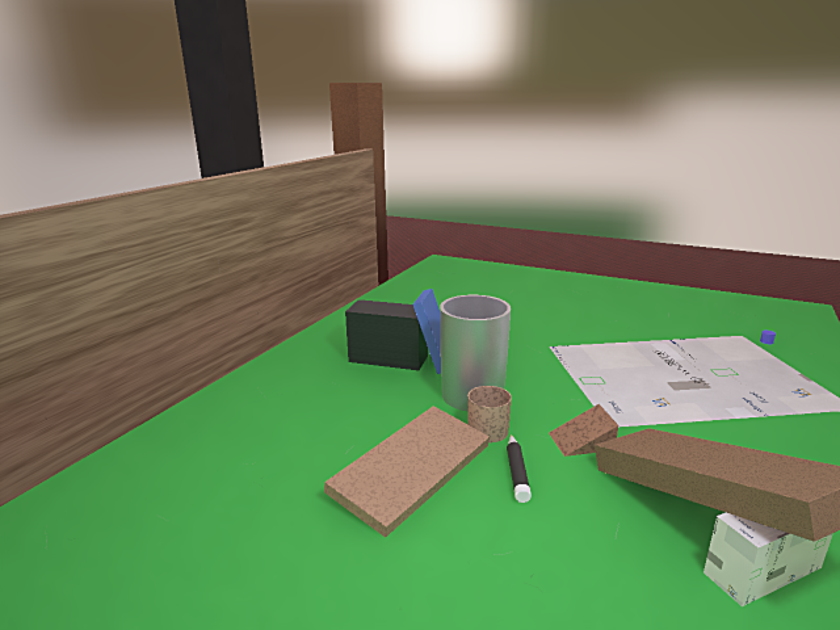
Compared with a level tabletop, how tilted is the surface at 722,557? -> 90 deg
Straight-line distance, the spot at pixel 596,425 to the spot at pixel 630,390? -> 13.6 cm
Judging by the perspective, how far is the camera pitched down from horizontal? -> 22 deg
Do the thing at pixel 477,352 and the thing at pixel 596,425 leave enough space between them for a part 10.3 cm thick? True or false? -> False
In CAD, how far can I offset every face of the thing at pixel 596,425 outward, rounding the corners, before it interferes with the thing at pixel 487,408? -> 4.3 cm
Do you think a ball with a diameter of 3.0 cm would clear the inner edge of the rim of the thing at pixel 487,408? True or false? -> True
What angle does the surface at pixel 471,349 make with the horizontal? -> 89 deg
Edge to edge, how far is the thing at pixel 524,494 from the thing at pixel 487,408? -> 0.7 cm
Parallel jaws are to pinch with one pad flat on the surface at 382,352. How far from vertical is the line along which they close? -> 90 deg
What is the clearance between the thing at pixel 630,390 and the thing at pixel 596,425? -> 1.5 cm
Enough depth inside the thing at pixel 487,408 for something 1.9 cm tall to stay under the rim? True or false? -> True
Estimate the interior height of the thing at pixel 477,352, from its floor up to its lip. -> 11.0 cm
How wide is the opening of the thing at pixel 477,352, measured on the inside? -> 7.3 cm
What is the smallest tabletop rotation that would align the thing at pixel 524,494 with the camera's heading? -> 2 deg
